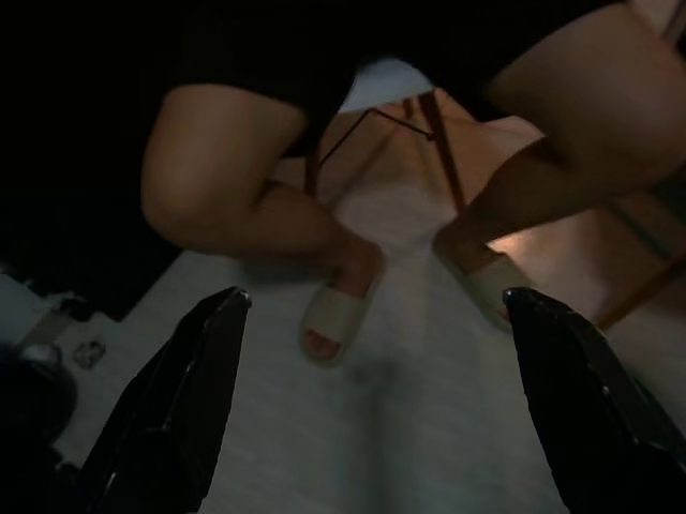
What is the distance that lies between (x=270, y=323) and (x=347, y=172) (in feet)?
1.292

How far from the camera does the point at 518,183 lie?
558mm

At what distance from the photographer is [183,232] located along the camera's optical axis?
0.483 metres

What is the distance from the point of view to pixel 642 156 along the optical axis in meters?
0.433

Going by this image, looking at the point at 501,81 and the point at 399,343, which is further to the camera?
the point at 399,343

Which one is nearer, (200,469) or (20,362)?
(200,469)

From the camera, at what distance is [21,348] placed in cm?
86.3

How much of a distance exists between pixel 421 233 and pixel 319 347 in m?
0.321

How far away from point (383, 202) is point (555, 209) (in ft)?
1.550

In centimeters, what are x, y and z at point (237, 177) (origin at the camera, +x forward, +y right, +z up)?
(47.2, -11.4, 8.4)

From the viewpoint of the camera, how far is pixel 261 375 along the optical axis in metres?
0.823

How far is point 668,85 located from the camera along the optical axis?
41.1 cm

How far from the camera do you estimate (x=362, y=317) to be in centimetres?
83.6

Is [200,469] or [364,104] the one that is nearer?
[200,469]

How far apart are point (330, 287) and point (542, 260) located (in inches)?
16.34

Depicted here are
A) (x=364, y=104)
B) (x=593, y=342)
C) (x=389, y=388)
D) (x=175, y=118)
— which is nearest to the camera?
(x=593, y=342)

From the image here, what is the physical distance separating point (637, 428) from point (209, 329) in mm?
73

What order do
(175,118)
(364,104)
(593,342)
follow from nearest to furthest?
(593,342)
(175,118)
(364,104)

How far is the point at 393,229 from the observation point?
36.86 inches

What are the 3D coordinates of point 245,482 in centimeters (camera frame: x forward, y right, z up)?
(74.2, -16.5, -37.7)

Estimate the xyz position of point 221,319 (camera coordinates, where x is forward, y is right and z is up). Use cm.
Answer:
(9.3, -2.6, -1.3)

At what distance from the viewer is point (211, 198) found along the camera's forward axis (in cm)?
46.6
